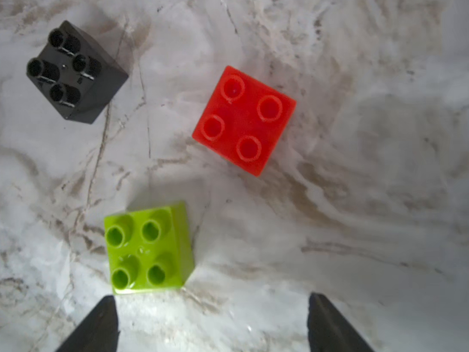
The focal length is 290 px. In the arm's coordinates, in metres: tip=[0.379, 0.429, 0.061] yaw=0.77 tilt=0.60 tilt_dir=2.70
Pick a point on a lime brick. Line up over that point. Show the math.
Lime brick: at (148, 248)
Spot straight below the gripper: (235, 273)
Offset right in the image ≈ -0.033 m
Offset up in the image ≈ 0.013 m
Image right, in the arm's axes = (cos(yaw), sin(yaw)) = (cos(0.77), sin(0.77)) = (0.718, 0.696)
Image up, in the arm's axes = (-sin(yaw), cos(yaw)) = (-0.696, 0.718)
Move = offset right · image right + offset up · image up = -0.033 · (0.718, 0.696) + 0.013 · (-0.696, 0.718) = (-0.033, -0.014) m
Target = tip + move = (0.379, 0.429) + (-0.033, -0.014) = (0.346, 0.415) m
Distance to move = √((-0.033)² + (-0.014)²) = 0.036 m
Already lined up (within 0.02 m)? 0.036 ≥ 0.02, so no
